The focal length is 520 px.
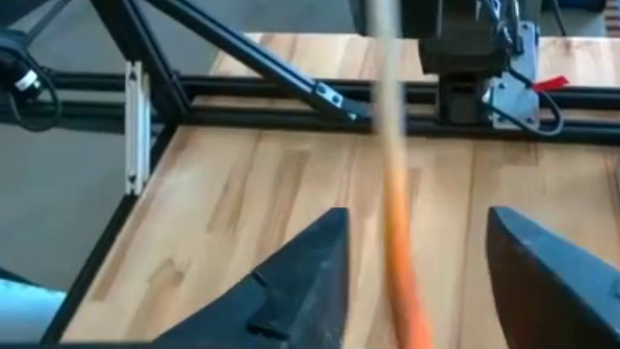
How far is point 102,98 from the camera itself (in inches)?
30.12

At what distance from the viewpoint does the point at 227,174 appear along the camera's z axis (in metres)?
0.634

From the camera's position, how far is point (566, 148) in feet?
1.794

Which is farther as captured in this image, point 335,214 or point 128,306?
point 128,306

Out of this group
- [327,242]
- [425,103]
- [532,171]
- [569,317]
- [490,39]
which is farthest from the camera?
[425,103]

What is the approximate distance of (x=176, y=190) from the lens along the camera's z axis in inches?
25.02

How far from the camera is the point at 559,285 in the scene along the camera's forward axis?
0.069 meters

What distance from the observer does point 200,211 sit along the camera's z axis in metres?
0.608

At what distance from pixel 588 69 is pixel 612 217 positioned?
0.218 metres

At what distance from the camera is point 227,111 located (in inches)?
26.84

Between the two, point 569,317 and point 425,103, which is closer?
point 569,317

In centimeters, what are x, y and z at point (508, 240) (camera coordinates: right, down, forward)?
(3.4, 1.1, 8.7)

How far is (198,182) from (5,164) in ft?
5.632

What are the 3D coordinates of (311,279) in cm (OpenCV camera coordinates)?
(0.1, 1.5, 7.5)

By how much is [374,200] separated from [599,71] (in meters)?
0.328

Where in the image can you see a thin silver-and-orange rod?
(387, 134)

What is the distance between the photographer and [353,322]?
48.4 centimetres

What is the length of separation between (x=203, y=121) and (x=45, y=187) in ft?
4.767
